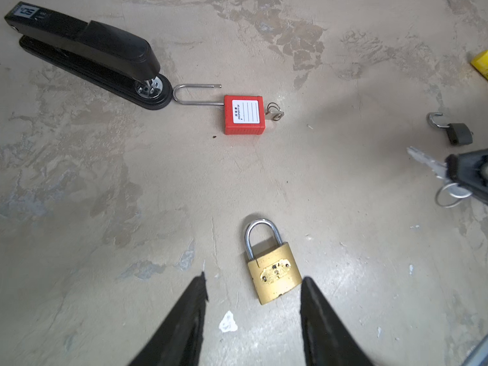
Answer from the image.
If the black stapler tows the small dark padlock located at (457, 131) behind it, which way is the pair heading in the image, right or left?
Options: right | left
left
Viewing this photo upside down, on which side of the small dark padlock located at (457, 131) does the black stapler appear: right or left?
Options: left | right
right
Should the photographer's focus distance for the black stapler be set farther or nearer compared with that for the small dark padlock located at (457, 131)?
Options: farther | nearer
nearer
